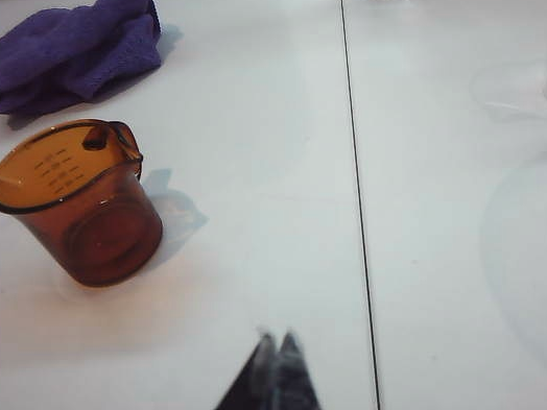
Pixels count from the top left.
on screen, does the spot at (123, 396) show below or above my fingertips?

The spot at (123, 396) appears below the fingertips in the 2D image.

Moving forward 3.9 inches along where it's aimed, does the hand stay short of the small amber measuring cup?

yes

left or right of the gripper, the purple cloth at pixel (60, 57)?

Measured against the claw, the purple cloth lies left.

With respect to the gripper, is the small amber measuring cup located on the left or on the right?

Aligning the TCP with the small amber measuring cup requires a shift to the left.

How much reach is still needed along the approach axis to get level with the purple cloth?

The remaining forward travel before the fingers are even with the purple cloth is 10.2 inches.

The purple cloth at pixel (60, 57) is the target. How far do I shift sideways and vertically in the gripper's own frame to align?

The alignment correction needed for the purple cloth at pixel (60, 57) in the gripper's own frame is 7.2 inches to the left and 1.4 inches down.

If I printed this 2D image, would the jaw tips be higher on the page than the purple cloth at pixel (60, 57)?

No.

